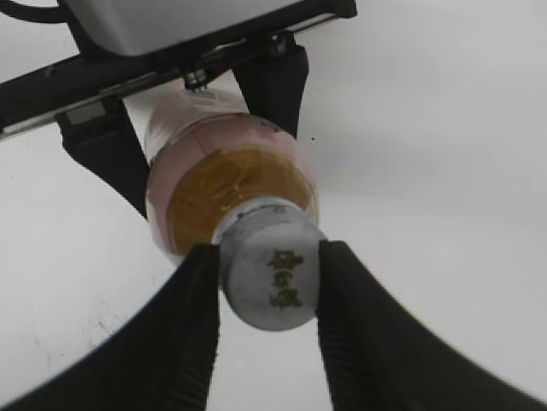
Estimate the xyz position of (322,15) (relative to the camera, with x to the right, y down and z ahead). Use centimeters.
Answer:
(2.0, -7.7, 19.7)

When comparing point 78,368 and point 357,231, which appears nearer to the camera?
point 78,368

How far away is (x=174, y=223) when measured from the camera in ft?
0.47

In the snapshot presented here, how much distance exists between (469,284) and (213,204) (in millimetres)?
306

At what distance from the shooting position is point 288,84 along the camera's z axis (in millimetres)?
194

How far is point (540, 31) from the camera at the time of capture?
351mm

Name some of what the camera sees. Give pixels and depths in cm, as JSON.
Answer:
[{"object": "bottle", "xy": [236, 181], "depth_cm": 14.0}, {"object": "cap", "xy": [273, 276], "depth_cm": 11.0}]

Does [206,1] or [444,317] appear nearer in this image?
[206,1]

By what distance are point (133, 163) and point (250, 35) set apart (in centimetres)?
6.4

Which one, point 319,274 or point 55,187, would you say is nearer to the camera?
point 319,274

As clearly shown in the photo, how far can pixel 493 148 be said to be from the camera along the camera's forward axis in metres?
0.36

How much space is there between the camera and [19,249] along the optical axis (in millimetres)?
315

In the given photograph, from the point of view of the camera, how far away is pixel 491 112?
1.172ft

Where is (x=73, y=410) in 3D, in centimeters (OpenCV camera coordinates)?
(-2.4, 2.5, 6.2)

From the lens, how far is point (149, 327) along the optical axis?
84mm

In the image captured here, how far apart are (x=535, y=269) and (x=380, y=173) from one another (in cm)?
15.7

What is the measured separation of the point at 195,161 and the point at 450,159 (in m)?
0.26

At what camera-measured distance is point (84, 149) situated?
0.17 metres
